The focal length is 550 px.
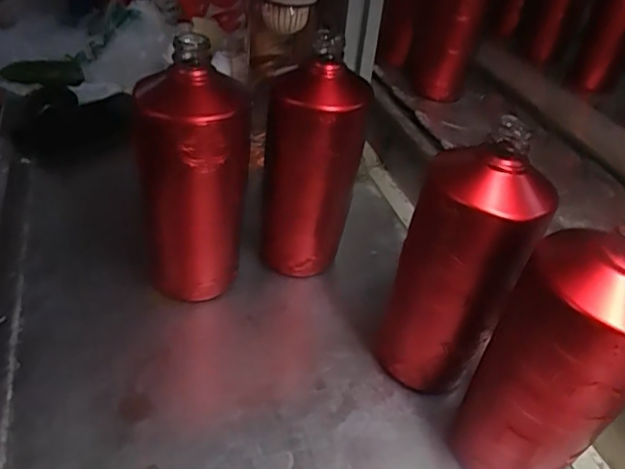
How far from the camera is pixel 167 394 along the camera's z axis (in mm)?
412

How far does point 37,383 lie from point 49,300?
0.095m

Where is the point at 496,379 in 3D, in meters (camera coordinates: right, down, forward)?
(0.119, 0.094, 0.354)

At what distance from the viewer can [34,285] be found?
0.488 metres

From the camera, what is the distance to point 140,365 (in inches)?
17.06

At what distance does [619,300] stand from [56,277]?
1.501 feet

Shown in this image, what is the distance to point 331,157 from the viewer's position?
1.483ft

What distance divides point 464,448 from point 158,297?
0.942 ft

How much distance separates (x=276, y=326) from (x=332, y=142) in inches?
6.52

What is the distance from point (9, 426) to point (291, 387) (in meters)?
0.199

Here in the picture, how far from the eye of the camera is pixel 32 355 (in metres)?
0.426

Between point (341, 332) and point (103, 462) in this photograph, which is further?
point (341, 332)

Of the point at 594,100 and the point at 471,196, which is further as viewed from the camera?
the point at 594,100

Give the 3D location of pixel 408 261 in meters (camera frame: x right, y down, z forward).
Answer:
(0.072, 0.021, 0.411)

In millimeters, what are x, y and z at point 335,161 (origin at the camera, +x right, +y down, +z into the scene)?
(19, -60, 454)

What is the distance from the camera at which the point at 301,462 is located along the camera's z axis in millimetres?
382

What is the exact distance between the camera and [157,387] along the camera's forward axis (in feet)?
1.360

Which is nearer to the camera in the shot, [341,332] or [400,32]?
[341,332]

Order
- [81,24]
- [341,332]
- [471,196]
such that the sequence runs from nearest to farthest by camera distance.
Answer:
[471,196]
[341,332]
[81,24]

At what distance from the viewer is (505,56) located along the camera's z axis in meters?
1.113

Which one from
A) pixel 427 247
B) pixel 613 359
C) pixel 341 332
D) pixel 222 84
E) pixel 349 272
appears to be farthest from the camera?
pixel 349 272

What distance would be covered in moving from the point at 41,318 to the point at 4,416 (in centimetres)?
9.9

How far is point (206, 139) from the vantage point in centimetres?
39.8
